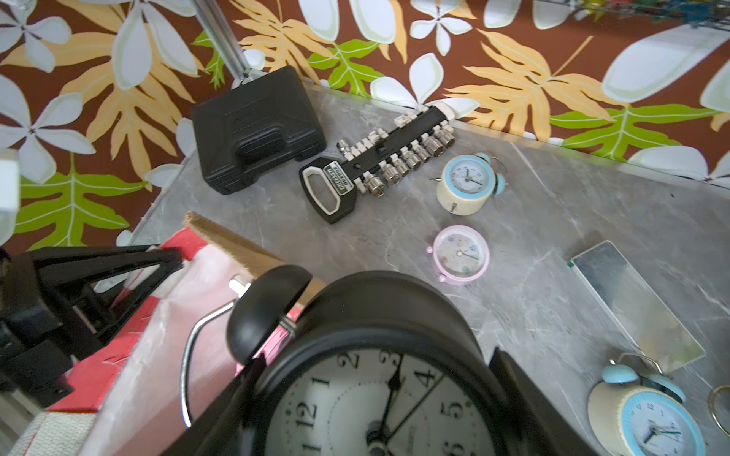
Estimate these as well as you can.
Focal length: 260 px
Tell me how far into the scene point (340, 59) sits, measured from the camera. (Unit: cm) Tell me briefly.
Point (340, 59) appears at a camera distance of 53.2 cm.
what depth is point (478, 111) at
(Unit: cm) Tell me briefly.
From the lens, point (478, 111) is about 50.4 cm away.
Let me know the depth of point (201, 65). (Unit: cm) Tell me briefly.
Measured from the camera, point (201, 65) is 58.4 cm away.
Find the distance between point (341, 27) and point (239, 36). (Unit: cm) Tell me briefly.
The segment joining point (341, 27) and point (239, 36) has a length of 28.1 cm.
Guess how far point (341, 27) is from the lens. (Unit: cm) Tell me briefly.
Measured from the camera, point (341, 27) is 47.2 cm away.
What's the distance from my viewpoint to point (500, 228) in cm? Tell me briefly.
Looking through the camera, point (500, 228) is about 43.2 cm away.
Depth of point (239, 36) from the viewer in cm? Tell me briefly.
From the lens, point (239, 36) is about 59.1 cm away.
